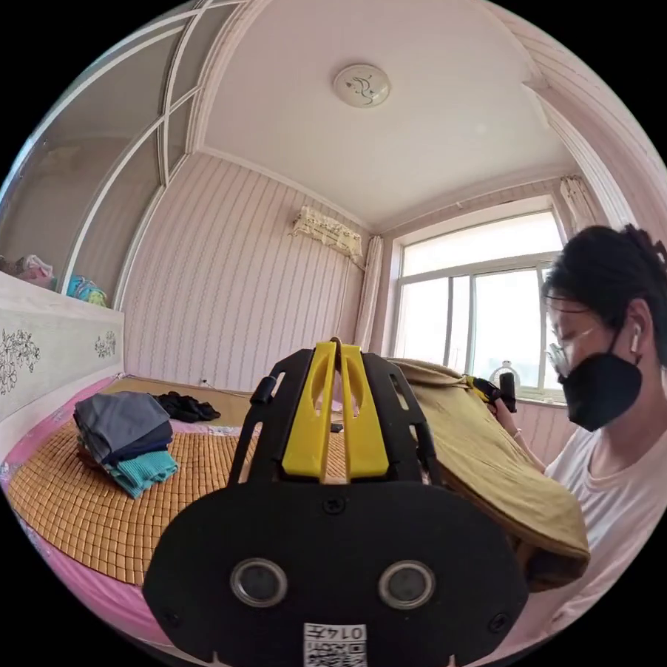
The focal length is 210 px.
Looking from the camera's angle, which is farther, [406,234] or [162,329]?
[406,234]

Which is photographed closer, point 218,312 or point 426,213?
point 218,312

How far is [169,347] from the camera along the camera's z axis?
169.5 cm

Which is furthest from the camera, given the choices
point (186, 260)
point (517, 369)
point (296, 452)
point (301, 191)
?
point (301, 191)

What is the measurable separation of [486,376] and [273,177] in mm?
3405

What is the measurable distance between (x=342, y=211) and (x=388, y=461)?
10.876 feet

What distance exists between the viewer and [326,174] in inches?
85.65

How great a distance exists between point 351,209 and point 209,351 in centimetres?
270.1

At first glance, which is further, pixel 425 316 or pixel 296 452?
pixel 425 316

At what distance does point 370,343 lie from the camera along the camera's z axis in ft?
9.028

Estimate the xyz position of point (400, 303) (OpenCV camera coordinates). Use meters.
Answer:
(0.933, -0.424, 2.806)

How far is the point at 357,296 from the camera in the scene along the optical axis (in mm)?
2954

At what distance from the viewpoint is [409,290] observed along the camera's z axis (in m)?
2.868

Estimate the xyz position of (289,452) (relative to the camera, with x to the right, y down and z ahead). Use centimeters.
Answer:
(-1.5, 4.1, 6.3)

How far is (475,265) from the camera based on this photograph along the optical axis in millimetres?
2076

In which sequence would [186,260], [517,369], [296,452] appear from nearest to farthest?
[296,452]
[517,369]
[186,260]

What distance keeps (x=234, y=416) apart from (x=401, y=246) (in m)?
3.185

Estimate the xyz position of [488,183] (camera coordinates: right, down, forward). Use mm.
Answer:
(1840, -1852, 1685)

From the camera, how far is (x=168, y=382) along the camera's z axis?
5.358 ft

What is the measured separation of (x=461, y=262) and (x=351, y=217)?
172.4cm

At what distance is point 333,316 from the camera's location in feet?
8.980

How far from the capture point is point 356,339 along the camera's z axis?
9.074 ft

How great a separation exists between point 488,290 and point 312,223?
7.224ft
